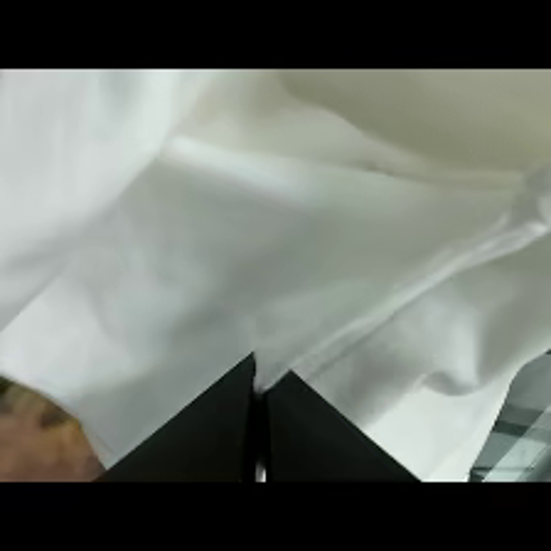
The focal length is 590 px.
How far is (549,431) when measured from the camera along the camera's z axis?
415mm

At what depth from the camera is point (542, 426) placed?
409 millimetres
